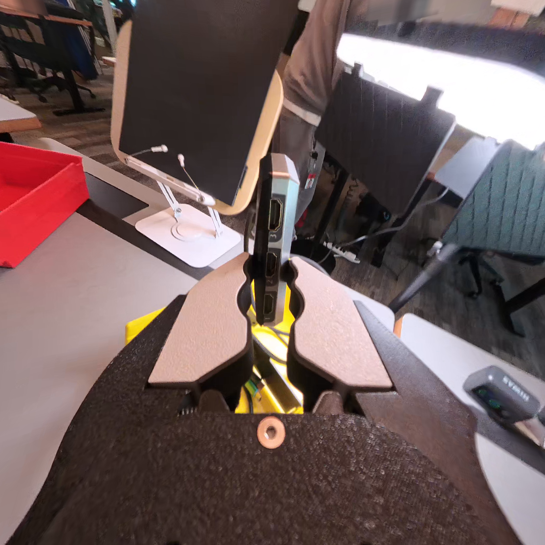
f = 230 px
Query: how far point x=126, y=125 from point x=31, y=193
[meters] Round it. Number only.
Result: 0.22
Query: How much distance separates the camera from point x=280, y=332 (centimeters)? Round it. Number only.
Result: 43
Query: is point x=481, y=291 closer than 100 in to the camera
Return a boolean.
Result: True
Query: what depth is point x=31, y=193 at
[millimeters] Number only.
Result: 422
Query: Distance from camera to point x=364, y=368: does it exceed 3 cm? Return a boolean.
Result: True
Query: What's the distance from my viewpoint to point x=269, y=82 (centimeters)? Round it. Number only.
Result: 34
